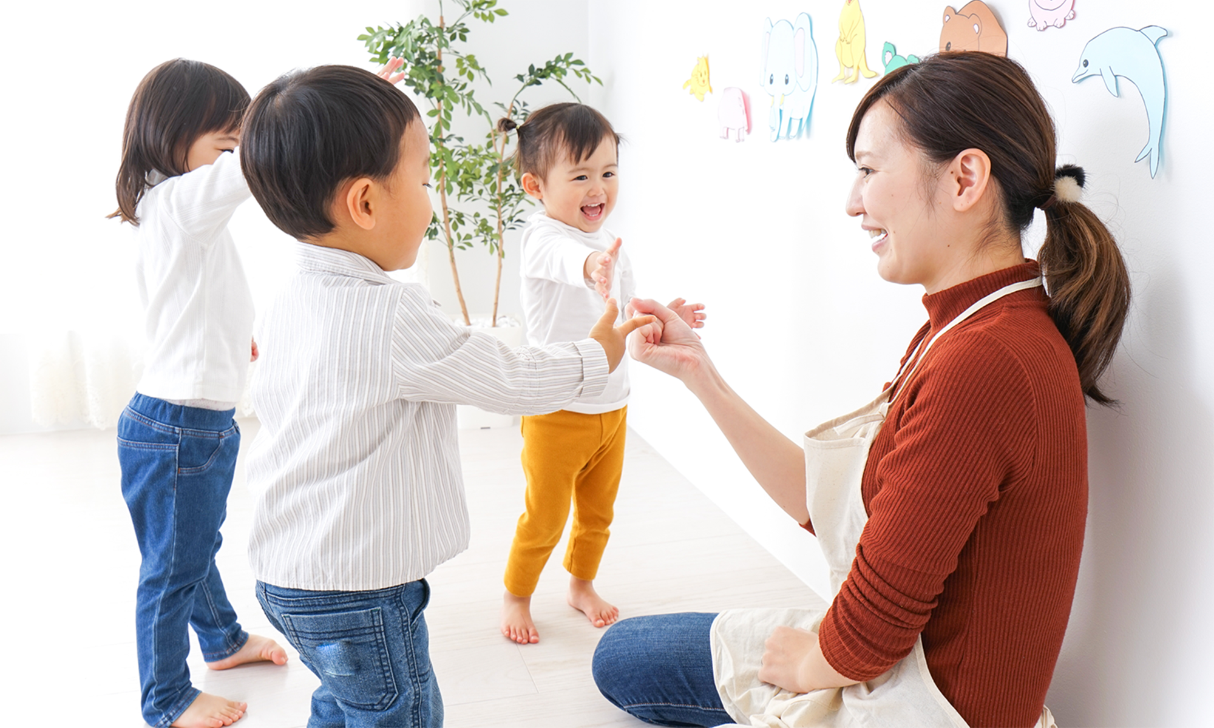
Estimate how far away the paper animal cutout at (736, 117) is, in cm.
225.0
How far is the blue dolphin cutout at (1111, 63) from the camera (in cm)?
103.4
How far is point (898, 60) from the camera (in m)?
1.563
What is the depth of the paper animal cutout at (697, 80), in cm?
246.9
